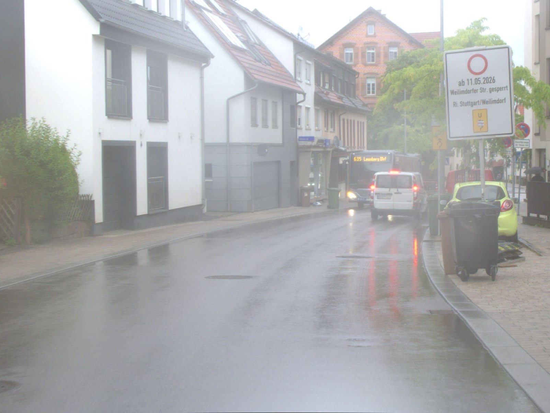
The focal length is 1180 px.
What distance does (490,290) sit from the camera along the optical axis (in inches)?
650

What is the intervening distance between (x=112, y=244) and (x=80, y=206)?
1338 mm

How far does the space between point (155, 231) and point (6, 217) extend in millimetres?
7820

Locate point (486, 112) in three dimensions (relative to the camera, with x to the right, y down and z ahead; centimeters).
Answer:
(379, -167, 2109)

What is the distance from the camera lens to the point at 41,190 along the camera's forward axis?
27.3 m

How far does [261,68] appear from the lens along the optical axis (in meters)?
51.0

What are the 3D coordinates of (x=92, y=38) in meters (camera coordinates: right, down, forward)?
(-4.88, -4.46, 31.46)

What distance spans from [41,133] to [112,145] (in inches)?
75.1

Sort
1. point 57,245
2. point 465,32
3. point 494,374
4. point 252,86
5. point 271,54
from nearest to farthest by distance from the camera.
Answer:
point 494,374
point 57,245
point 465,32
point 252,86
point 271,54

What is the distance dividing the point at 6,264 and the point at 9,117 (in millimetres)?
10412

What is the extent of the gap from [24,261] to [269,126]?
30749 mm

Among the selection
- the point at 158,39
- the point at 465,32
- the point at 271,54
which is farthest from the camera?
the point at 271,54

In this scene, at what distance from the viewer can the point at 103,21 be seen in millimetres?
31383

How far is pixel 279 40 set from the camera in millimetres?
62163

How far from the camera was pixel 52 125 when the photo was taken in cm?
3176

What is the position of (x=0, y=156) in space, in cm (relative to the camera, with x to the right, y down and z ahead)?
(-647, -118, 2781)

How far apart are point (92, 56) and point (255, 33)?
92.9 ft

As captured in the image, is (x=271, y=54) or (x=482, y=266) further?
(x=271, y=54)

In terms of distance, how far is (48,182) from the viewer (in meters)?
27.2

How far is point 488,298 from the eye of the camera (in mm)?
15350

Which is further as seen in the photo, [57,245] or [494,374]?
[57,245]

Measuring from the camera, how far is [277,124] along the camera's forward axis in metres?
55.3

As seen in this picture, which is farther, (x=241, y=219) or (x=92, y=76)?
(x=241, y=219)
